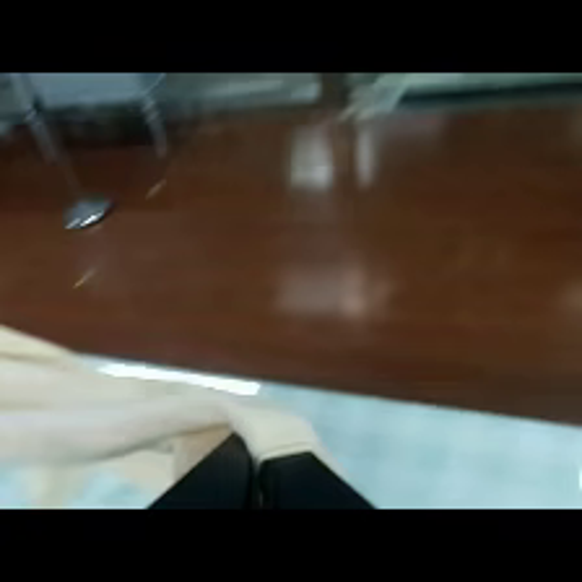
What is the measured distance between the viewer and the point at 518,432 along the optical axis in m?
0.70

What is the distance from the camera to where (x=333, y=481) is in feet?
0.47

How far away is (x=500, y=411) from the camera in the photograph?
74.2cm

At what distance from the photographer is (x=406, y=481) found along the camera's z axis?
69.3cm

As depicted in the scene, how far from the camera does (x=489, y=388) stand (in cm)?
76.7

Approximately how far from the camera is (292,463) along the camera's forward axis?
0.16 m

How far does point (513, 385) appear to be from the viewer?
0.76 m

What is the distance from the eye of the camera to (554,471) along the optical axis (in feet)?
2.16

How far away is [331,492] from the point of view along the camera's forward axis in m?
0.14
